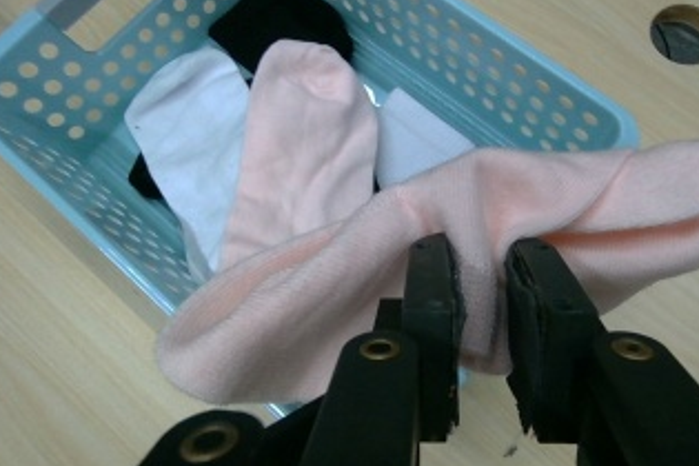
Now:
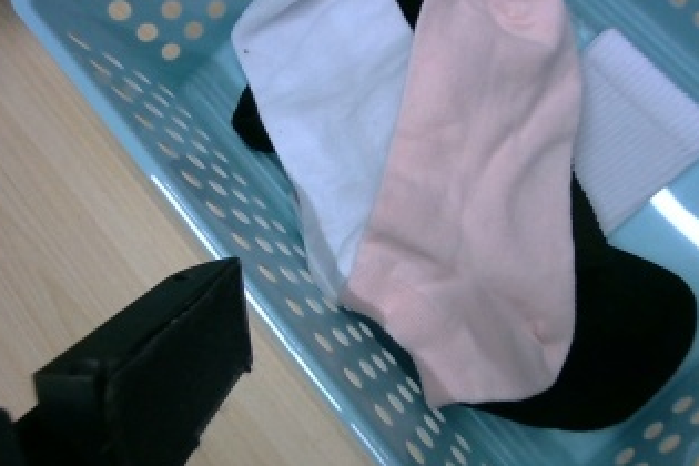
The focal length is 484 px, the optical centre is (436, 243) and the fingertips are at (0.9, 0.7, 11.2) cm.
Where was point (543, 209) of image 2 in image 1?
[352, 209]
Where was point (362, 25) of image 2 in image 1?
[223, 101]
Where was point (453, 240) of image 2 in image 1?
[287, 235]
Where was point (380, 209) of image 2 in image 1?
[232, 220]
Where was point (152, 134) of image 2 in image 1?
[62, 185]
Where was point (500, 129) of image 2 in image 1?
[317, 160]
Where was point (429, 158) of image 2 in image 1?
[266, 183]
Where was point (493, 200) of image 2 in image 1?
[315, 206]
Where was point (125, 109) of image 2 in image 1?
[42, 171]
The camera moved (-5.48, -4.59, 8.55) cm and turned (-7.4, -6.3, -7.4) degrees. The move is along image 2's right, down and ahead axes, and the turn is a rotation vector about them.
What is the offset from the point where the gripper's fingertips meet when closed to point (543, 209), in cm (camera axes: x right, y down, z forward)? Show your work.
Match in image 1: (352, 209)
Lens distortion: small
Without the rotation = (352, 209) rotated by (7.4, 6.3, 7.4) degrees = (414, 139)
Shift in x = 414 - 543 = -129 px
Pixels from centre = 414 - 436 = -22 px
Depth = (focal length * move right - pixels from centre * move ahead) / shift = (484 * (-5.48) - (-22) * 8.55) / (-129) = (-2652.32 - (-188.1)) / (-129) = -2464.22 / (-129) = 19.1 cm
Right of the camera = (x - centre x) * depth / focal length = (543 - 436) * 19.1 / 484 = 4.2 cm
Down from the camera = (y - centre y) * depth / focal length = (209 - 243) * 19.1 / 484 = -1.3 cm
From the fingertips = (right, down, depth) - fingertips = (4.2, -1.3, 19.1) - (0.9, 0.7, 11.2) = (3.3, -2.0, 7.9) cm
Is that point where the fingertips would close? no
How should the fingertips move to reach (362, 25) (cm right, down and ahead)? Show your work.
Match in image 1: (223, 101)
Lens distortion: small
Without the rotation = (223, 101) rotated by (7.4, 6.3, 7.4) degrees = (299, 14)
Shift in x = 299 - 362 = -63 px
Pixels from centre = 299 - 436 = -137 px
Depth = (focal length * move right - pixels from centre * move ahead) / shift = (484 * (-5.48) - (-137) * 8.55) / (-63) = (-2652.32 - (-1171.35)) / (-63) = -1480.97 / (-63) = 23.5 cm
Right of the camera = (x - centre x) * depth / focal length = (362 - 436) * 23.5 / 484 = -3.6 cm
Down from the camera = (y - centre y) * depth / focal length = (25 - 243) * 23.5 / 484 = -10.6 cm
From the fingertips = (right, down, depth) - fingertips = (-3.6, -10.6, 23.5) - (0.9, 0.7, 11.2) = (-4.5, -11.3, 12.3) cm
Is that point where the fingertips would close? no
